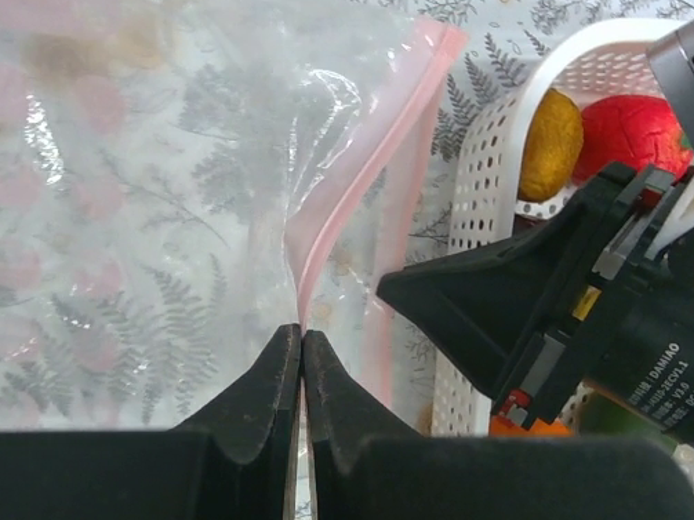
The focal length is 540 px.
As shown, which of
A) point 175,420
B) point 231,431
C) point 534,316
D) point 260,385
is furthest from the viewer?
point 175,420

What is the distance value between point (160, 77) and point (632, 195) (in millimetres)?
232

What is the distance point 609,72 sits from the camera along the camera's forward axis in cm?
33.9

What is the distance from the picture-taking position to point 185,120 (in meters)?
0.29

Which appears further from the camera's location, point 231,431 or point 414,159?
point 414,159

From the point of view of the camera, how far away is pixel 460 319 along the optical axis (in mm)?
249

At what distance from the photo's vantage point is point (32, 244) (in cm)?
27.5

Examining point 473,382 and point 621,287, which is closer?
point 621,287

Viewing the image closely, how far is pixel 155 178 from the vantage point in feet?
0.96

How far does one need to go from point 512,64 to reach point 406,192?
4.37 inches

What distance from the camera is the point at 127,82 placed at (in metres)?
0.28

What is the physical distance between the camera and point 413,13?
0.33 meters

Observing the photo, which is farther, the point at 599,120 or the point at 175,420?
the point at 599,120

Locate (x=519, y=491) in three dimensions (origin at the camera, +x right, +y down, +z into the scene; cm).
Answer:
(1.0, 1.4, 3.2)

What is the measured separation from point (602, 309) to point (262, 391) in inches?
5.23

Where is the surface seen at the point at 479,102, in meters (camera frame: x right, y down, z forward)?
(0.085, -0.101, 0.359)

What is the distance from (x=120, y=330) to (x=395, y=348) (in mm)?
174

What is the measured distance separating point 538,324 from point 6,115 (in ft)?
0.88

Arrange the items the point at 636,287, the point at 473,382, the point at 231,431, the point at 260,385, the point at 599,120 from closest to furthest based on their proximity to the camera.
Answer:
the point at 231,431 → the point at 260,385 → the point at 636,287 → the point at 473,382 → the point at 599,120

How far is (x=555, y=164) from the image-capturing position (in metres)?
0.33

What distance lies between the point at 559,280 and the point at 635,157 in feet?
0.57

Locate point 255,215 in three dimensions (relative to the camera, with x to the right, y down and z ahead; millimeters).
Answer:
(-54, -26, 317)

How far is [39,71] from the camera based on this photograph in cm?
26.5
